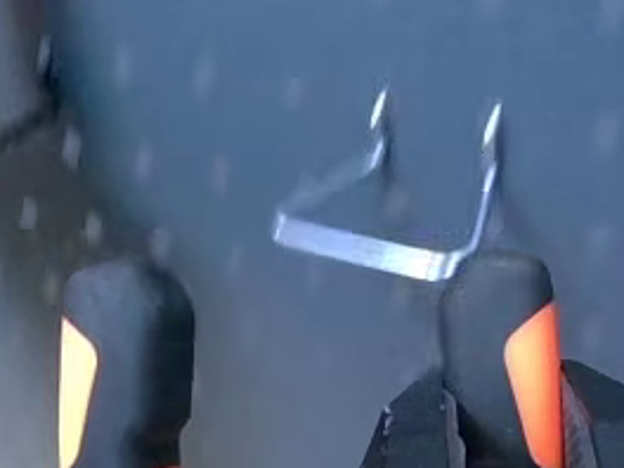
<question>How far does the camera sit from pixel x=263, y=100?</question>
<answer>23.4 centimetres, roughly.</answer>
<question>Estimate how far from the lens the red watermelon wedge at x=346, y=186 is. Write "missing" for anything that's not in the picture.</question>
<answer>missing</answer>
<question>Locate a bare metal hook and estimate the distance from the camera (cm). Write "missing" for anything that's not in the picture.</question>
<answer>x=367, y=251, 23.5 centimetres</answer>
